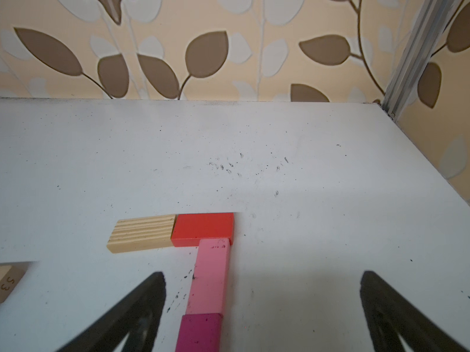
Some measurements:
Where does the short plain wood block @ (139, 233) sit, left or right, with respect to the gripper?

left

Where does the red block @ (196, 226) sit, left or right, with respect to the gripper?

left

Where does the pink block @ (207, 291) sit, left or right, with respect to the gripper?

left

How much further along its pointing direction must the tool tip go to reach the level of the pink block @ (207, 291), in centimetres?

5 cm

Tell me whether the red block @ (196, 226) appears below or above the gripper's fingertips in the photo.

above

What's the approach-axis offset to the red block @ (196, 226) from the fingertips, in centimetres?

11 cm

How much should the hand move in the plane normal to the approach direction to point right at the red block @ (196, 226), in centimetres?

left by 7 cm and down by 6 cm

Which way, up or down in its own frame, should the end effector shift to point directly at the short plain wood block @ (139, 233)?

down

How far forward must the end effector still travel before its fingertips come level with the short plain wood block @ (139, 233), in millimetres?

96 mm

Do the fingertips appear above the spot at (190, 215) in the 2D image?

no

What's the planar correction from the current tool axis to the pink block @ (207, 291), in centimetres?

left by 5 cm and down by 7 cm

